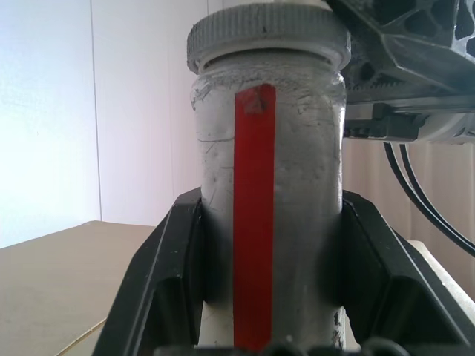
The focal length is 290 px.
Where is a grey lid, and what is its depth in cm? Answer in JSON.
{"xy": [310, 29], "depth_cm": 6.3}
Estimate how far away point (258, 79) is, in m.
0.065
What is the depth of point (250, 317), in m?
0.071
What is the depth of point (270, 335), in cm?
7.1
